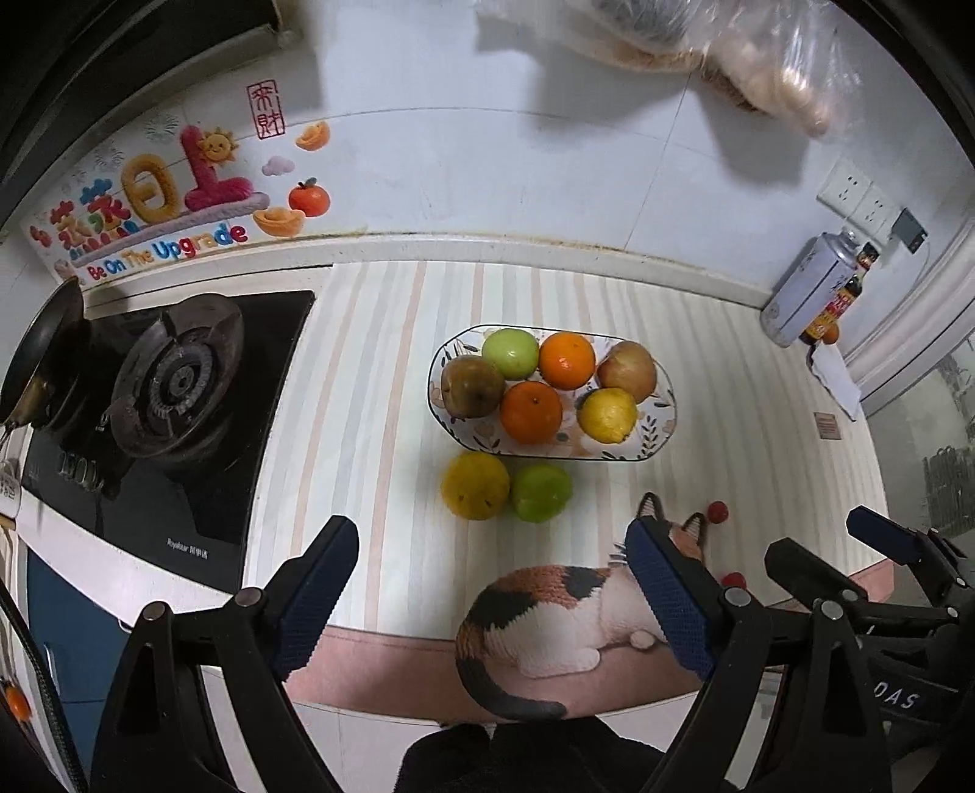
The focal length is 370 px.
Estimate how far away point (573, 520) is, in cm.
36.0
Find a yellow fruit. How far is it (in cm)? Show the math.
Location: (476, 487)
Edge pixels: (444, 476), (509, 498)
Apparent size = √((509 − 444)² + (498 − 476)²) = 69 px
True size ≈ 6.0 cm
Distance = focal length × true size / apparent size = 370 × 6.0 / 69 = 32.2 cm
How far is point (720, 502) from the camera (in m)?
0.359
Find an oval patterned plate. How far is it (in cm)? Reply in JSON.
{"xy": [662, 427], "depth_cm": 39.0}
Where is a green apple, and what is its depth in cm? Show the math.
Location: (541, 493)
Edge pixels: (539, 523), (544, 463)
Apparent size = √((544 − 539)² + (523 − 463)²) = 60 px
True size ≈ 5.4 cm
Distance = focal length × true size / apparent size = 370 × 5.4 / 60 = 33.3 cm
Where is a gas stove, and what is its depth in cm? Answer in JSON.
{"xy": [177, 391], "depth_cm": 36.8}
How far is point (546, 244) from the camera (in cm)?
48.1
